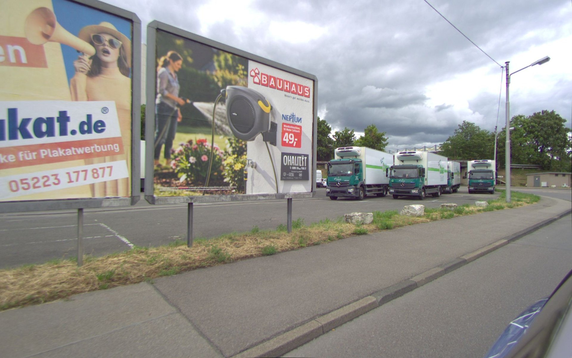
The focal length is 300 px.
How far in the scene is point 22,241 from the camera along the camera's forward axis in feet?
20.9

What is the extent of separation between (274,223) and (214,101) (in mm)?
4938

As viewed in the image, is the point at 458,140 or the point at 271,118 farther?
the point at 458,140

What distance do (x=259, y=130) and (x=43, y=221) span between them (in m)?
8.27

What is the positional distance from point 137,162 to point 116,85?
111 cm

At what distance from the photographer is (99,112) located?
13.7 ft

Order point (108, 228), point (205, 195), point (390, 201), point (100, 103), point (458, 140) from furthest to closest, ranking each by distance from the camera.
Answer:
1. point (458, 140)
2. point (390, 201)
3. point (108, 228)
4. point (205, 195)
5. point (100, 103)

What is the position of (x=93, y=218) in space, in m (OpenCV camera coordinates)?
(-6.43, 1.41, 10.08)

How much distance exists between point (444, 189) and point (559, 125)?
216 ft

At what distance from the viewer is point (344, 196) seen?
25533mm

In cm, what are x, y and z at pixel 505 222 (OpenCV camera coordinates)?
(741, 149, 981)

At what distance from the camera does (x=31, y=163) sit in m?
3.69

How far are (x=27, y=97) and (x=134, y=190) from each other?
1.67 metres

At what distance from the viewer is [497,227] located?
875cm

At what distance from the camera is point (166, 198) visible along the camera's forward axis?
4721 millimetres

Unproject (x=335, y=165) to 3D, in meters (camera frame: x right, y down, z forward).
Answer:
(4.16, -0.81, 23.35)

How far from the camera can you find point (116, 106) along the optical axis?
14.2ft

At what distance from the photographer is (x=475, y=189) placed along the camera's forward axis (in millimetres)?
32905

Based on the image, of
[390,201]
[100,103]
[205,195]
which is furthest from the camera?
[390,201]

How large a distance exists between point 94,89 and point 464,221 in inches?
413

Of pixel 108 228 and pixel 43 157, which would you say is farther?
pixel 108 228

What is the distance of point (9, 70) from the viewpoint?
3524 mm

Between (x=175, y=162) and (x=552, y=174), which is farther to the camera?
(x=552, y=174)
